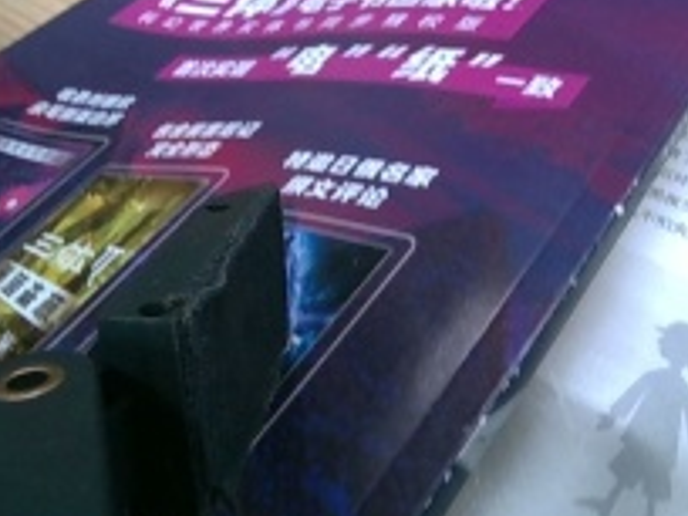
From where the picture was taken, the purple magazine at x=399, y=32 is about 180 mm away.
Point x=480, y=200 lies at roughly 118 mm from the camera.
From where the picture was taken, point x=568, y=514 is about 109 mm away.
